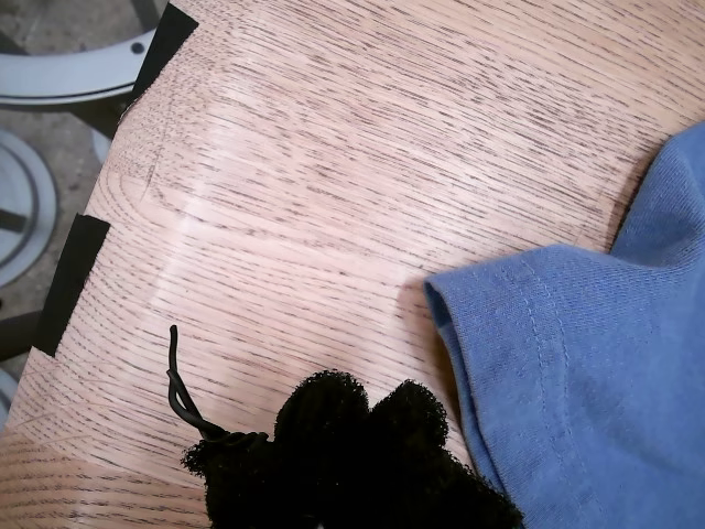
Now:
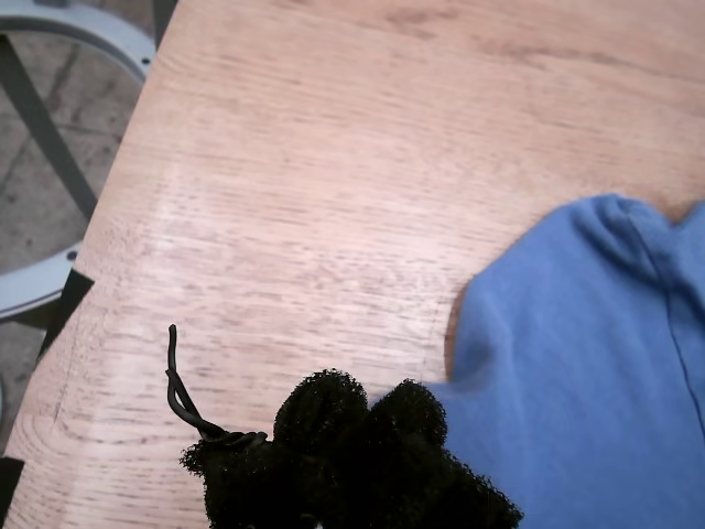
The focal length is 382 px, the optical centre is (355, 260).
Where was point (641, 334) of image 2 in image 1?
out of view
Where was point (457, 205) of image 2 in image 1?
[671, 38]
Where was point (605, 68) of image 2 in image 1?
out of view
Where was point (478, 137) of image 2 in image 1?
out of view
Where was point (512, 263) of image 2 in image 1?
out of view
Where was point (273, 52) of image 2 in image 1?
out of view
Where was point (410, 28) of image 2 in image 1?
out of view
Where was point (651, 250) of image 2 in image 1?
out of view
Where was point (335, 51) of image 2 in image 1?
out of view
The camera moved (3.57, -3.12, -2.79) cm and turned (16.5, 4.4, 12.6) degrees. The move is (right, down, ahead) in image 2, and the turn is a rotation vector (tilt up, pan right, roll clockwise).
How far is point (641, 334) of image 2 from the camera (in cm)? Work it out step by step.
In image 1: out of view, so can't triangulate
Depth ≈ 17.9 cm
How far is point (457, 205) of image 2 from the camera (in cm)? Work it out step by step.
In image 1: (671, 38)
Lens distortion: small
Corrected for the turn = (671, 38) rotated by (-16.5, -4.4, -12.6) degrees = (555, 126)
Shift in x = 555 − 457 = 98 px
Pixels from centre = 555 − 355 = 200 px
Depth = (focal length × move right − pixels from centre × move ahead) / shift = (382 × 3.57 − 200 × (-2.79)) / 98 = (1363.74 − (-558)) / 98 = 1921.74 / 98 = 19.6 cm
